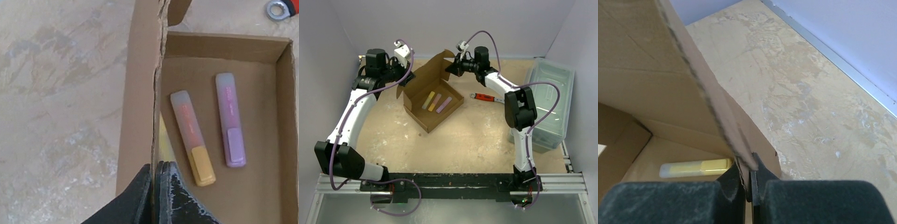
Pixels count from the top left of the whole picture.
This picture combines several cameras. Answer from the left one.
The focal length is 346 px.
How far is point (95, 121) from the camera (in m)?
0.430
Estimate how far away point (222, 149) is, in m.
0.420
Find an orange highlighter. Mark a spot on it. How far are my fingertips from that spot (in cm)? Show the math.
Where the fingertips would meet: pixel (160, 167), depth ≈ 14.8 cm
Orange highlighter: pixel (192, 136), depth ≈ 41.1 cm
Forward = object depth − fingertip depth = 41.1 − 14.8 = 26.3 cm
Right of the fingertips ≈ 2.3 cm
Down from the fingertips ≈ 0.6 cm
Total distance = √(forward² + right² + down²) = √(26.3² + 2.3² + 0.6²) = 26.4 cm
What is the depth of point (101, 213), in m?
0.092
